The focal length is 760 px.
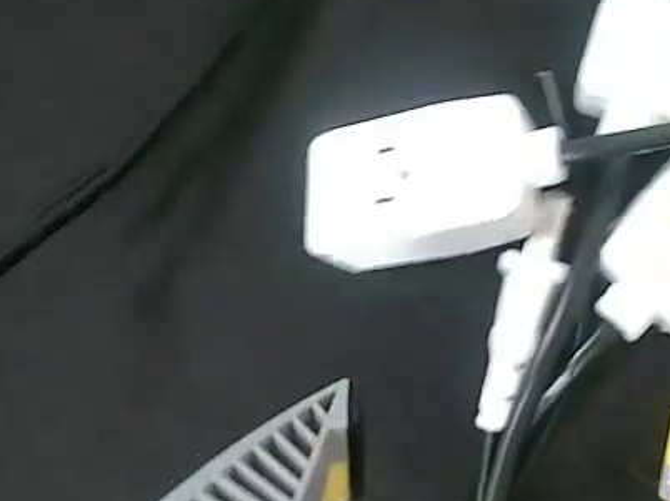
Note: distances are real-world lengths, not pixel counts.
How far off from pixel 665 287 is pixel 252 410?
101mm

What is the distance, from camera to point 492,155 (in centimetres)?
15.4

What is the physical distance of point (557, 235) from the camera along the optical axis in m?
0.164

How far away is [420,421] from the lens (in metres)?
0.178

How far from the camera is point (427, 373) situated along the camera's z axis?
17.9 cm

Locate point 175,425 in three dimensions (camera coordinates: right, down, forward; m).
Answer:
(-0.040, 0.044, 0.192)

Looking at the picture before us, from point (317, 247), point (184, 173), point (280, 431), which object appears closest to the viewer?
point (280, 431)

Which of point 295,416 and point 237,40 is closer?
point 295,416

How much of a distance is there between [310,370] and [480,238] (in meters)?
0.055

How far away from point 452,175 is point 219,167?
6.8cm

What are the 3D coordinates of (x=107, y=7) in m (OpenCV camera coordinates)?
(-0.059, -0.063, 0.208)

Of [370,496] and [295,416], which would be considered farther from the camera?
[370,496]

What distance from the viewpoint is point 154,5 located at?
0.205m

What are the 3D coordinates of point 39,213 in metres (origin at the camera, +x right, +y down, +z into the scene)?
(-0.077, -0.009, 0.206)

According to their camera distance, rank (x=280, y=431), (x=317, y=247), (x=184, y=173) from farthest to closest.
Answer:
(x=184, y=173) > (x=317, y=247) > (x=280, y=431)

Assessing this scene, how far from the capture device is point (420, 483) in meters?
0.177

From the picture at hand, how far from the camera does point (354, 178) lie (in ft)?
0.525

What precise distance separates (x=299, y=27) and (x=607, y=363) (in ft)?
0.368

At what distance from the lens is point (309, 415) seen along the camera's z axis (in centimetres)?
11.6

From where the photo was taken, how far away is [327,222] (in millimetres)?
160

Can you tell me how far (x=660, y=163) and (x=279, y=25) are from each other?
3.92 inches

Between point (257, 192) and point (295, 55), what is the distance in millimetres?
36

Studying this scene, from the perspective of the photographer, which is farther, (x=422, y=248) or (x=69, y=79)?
(x=69, y=79)
